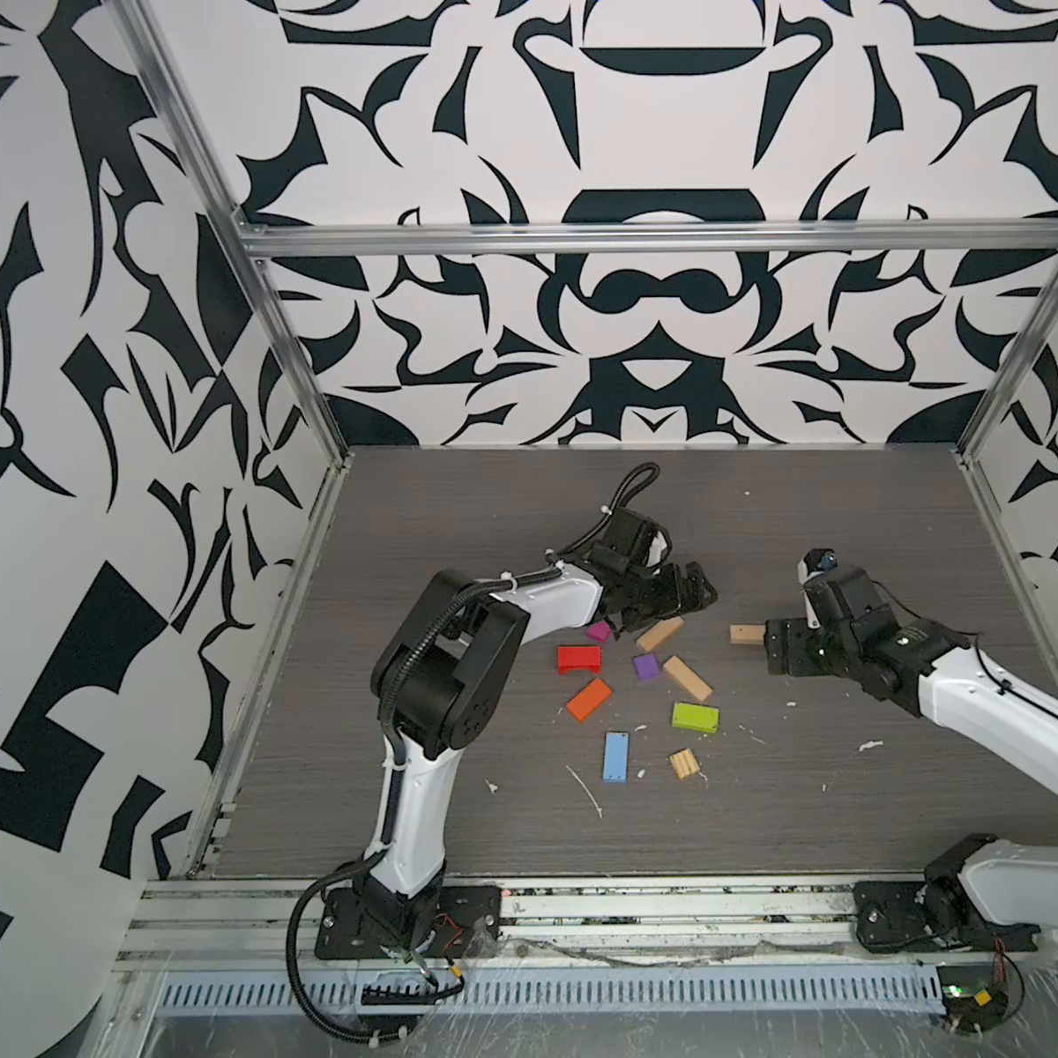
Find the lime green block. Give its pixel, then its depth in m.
(689, 716), 0.900 m
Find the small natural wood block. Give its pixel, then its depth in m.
(685, 763), 0.860 m
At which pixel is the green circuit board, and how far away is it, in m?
(975, 999), 0.712 m
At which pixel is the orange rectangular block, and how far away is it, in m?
(596, 692), 0.922 m
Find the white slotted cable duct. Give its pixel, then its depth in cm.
(830, 989), 71.9 cm
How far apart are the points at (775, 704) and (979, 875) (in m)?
0.322
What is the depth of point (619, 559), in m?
0.812
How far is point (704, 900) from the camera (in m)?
0.773
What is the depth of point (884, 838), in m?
0.820
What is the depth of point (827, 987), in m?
0.719
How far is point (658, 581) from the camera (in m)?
0.898
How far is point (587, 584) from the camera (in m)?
0.719
